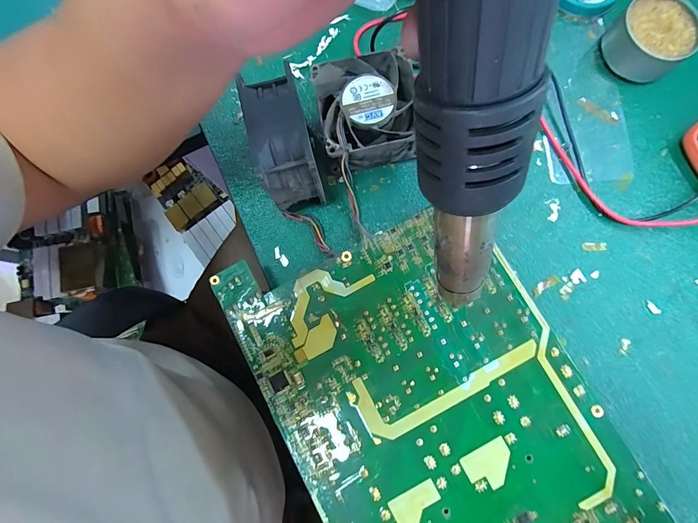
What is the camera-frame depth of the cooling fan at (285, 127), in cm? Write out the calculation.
Opposite edges: (284, 61), (323, 202)
Physical size parallel to the image plane ≈ 11.2 cm
Apparent size = √((323 - 284)² + (202 - 61)²) = 146 px
Focal length ≈ 350 px
Distance from the camera = focal length × physical size / apparent size = 350 × 11.2 / 146 = 26.8 cm
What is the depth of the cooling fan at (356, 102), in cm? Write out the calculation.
Opposite edges: (364, 54), (364, 168)
Physical size parallel to the image plane ≈ 9.5 cm
Apparent size = 168 - 54 = 114 px
Distance from the camera = focal length × physical size / apparent size = 350 × 9.5 / 114 = 29.2 cm
